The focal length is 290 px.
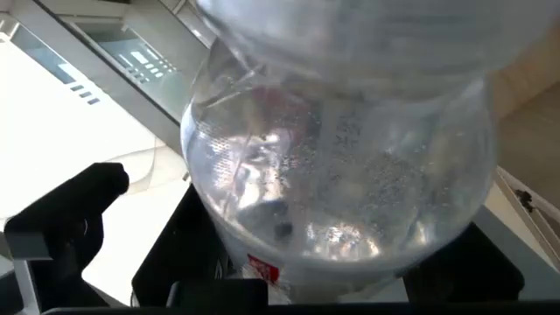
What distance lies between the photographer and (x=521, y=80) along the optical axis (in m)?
0.618

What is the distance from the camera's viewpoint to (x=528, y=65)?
23.82 inches

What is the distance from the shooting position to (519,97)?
63.6cm

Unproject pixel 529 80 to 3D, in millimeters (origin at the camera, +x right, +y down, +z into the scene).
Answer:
(552, -166, 618)

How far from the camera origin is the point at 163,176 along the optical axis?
1.267 m

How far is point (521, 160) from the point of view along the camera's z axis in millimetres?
585

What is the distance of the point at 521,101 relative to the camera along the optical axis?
644 mm

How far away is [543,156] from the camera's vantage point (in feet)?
1.832

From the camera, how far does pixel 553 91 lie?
62.7 centimetres

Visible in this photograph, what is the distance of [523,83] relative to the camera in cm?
62.1
